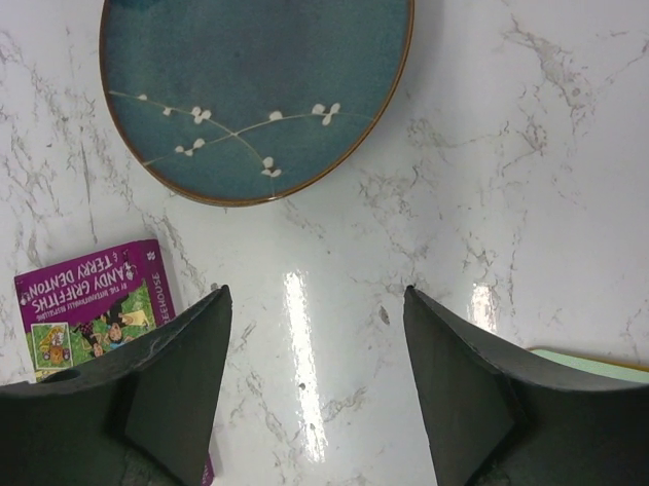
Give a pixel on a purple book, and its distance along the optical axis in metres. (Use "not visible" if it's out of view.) (93,309), 0.310 metres
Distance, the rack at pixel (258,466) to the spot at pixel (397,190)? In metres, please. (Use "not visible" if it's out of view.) not visible
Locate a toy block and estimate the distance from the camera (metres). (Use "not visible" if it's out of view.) not visible
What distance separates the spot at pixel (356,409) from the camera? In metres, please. 0.281
